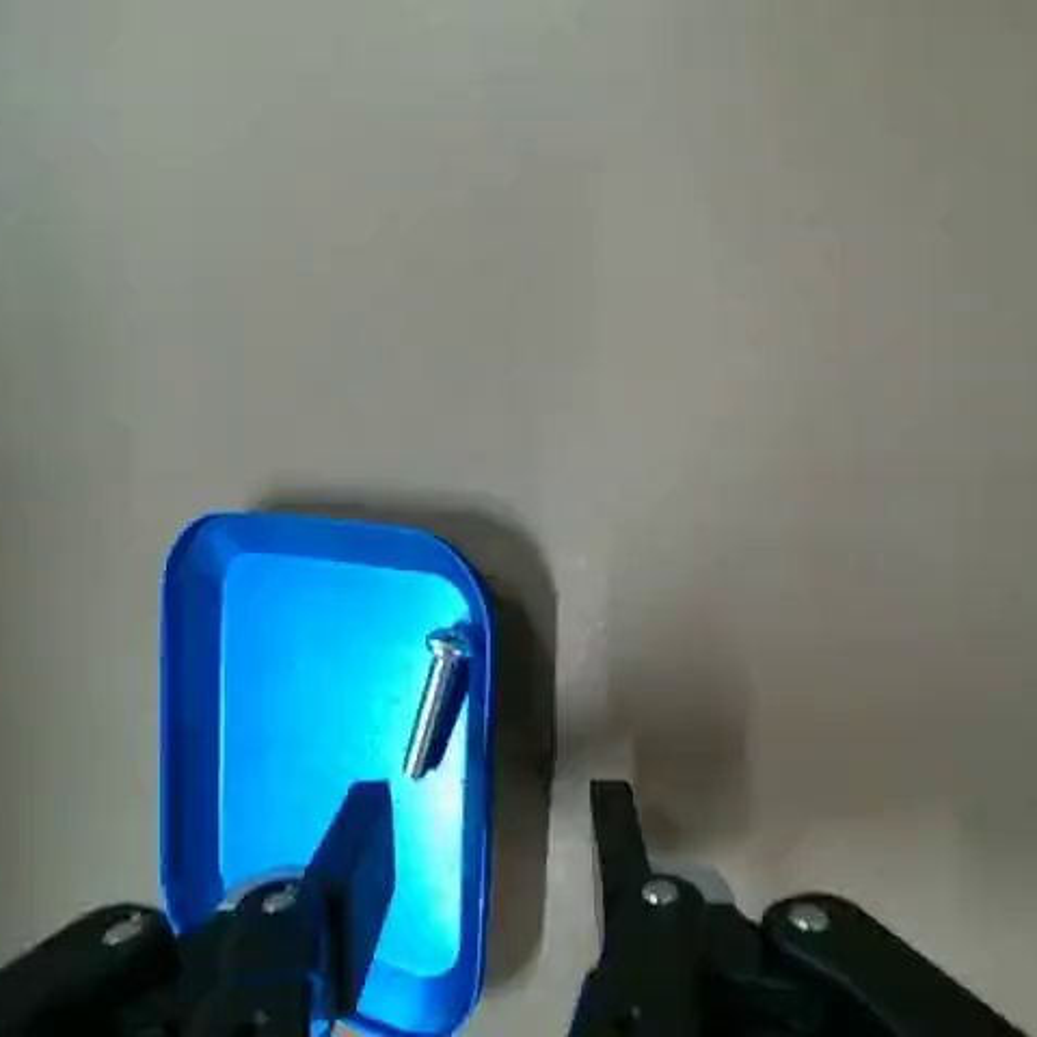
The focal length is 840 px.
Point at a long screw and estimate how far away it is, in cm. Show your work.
Pixel: (437, 701)
Edge pixels: (422, 776), (451, 629)
Span in the image = √((451 - 422)² + (776 - 629)²) = 150 px
Actual span ≈ 3.2 cm
Distance from the camera = focal length · actual span / span in the image = 840 · 3.2 / 150 = 17.9 cm
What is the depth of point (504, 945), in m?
0.178
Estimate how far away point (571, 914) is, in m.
0.170
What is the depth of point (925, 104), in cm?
13.5
